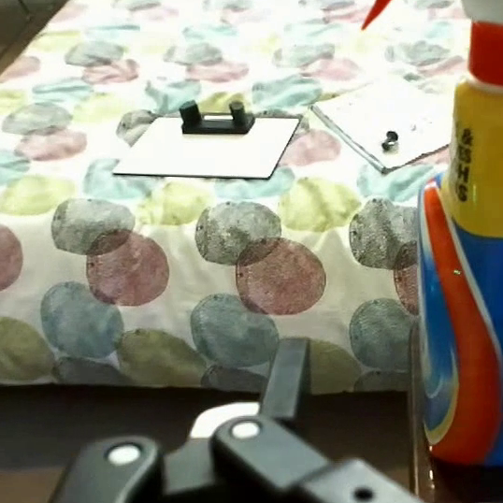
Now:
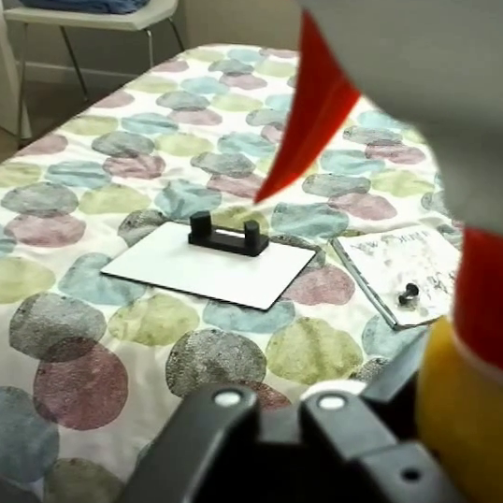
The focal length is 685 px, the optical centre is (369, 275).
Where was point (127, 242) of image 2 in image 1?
[128, 143]
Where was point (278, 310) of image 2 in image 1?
[278, 176]
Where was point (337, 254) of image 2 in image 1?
[319, 118]
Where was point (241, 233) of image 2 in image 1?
[228, 115]
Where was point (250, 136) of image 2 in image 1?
[210, 23]
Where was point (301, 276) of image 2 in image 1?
[291, 143]
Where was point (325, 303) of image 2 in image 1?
[318, 161]
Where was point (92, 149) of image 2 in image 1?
[65, 63]
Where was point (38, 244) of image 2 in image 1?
[50, 159]
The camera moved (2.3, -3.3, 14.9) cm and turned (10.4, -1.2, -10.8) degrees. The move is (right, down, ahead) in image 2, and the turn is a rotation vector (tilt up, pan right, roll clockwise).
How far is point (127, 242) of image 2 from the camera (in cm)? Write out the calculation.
Match in image 1: (128, 143)
Lens distortion: small
Corrected for the turn = (128, 143) rotated by (-10.4, 1.2, 10.8) degrees = (166, 229)
Parallax in x = 166 − 127 = 39 px
Pixels from centre = 166 − 369 = -203 px
Depth = (focal length × move right − pixels from centre × move ahead) / parallax = (685 × 2.3 − (-203) × 14.9) / 39 = (1575.5 − (-3024.7)) / 39 = 4600.2 / 39 = 118.0 cm
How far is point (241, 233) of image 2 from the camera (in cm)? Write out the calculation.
Match in image 1: (228, 115)
Lens distortion: small
Corrected for the turn = (228, 115) rotated by (-10.4, 1.2, 10.8) degrees = (267, 220)
Parallax in x = 267 − 241 = 26 px
Pixels from centre = 267 − 369 = -102 px
Depth = (focal length × move right − pixels from centre × move ahead) / parallax = (685 × 2.3 − (-102) × 14.9) / 26 = (1575.5 − (-1519.8)) / 26 = 3095.3 / 26 = 119.1 cm
